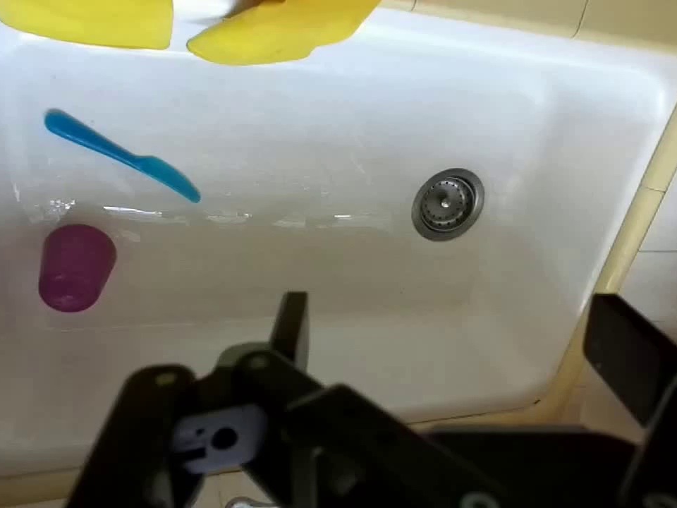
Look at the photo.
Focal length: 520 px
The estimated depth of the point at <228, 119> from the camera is 58.1cm.
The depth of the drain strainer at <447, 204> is 73.4cm.
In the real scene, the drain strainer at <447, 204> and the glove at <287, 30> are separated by 40.1cm, point to point.
